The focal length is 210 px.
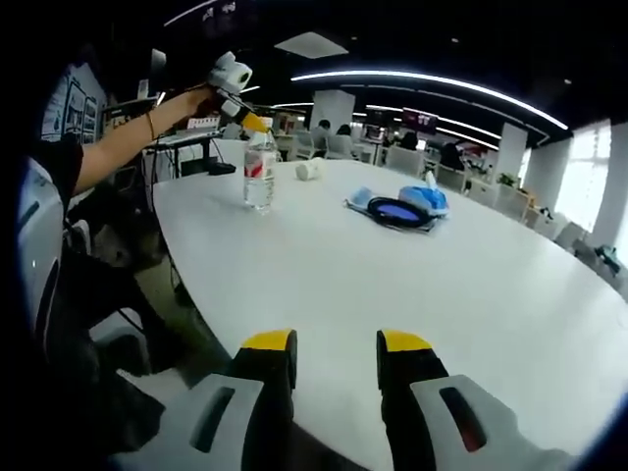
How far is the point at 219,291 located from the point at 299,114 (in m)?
5.993

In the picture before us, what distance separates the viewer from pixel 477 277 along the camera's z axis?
29.1 cm

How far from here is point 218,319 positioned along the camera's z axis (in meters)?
0.167

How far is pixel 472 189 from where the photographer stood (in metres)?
2.551

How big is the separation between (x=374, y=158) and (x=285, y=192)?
3826 millimetres

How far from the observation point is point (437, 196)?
481mm

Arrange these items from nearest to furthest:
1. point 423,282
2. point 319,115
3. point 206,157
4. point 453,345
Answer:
point 453,345 → point 423,282 → point 206,157 → point 319,115

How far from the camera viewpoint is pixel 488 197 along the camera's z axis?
7.874 feet

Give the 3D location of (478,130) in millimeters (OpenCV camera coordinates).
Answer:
(3747, -2767, 3796)

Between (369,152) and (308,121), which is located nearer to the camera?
(369,152)

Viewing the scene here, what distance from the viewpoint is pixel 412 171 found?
8.258ft

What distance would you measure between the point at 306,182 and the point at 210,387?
0.620 m

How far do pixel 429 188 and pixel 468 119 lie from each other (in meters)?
5.433

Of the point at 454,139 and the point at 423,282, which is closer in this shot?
the point at 423,282

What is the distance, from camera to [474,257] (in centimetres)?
35.3

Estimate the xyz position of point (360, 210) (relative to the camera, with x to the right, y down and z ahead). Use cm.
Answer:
(6.5, -6.4, 45.5)

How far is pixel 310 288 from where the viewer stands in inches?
8.98

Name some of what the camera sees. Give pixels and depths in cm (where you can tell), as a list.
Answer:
- worktop (471, 285): 27.0 cm
- clear plastic bottle (260, 177)
